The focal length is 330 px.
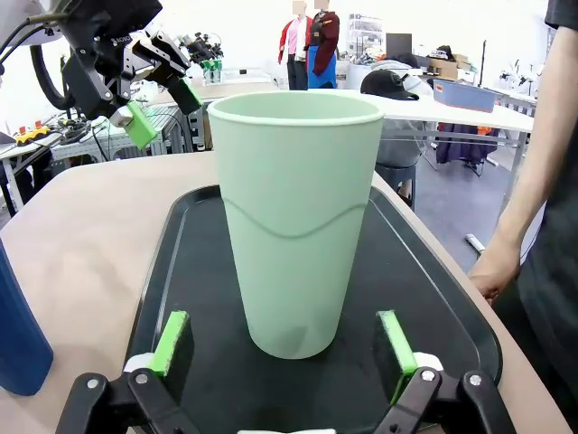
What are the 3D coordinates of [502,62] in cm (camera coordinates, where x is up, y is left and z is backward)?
(251.6, -331.6, -386.3)

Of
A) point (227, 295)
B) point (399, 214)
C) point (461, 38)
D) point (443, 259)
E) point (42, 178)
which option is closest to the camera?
point (227, 295)

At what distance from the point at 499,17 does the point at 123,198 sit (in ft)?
18.320

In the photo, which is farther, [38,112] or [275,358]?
[38,112]

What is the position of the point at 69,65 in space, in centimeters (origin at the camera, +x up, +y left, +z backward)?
(12.7, 17.6, -19.5)

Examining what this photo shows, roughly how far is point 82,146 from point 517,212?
5.303 ft

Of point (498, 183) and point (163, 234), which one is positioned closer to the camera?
point (163, 234)

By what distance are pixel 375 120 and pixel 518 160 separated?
1735 mm

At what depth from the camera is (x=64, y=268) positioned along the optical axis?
0.291 metres

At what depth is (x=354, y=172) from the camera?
0.462 feet

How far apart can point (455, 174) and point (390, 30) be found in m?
2.458

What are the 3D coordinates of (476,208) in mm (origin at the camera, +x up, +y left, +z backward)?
(122, -1438, -2234)

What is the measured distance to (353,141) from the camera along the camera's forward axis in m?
0.131

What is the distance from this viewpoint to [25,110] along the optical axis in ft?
8.934

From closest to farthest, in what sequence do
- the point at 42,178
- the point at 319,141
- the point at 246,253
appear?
the point at 319,141 < the point at 246,253 < the point at 42,178

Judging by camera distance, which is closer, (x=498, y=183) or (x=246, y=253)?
(x=246, y=253)

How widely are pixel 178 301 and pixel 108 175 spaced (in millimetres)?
384

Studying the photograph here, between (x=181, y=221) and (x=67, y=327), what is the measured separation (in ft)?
0.590

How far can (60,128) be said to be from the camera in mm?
1466

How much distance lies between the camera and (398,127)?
1540 millimetres

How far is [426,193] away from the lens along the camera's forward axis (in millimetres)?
2453

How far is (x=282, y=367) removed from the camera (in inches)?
7.98

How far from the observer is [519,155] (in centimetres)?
137.4
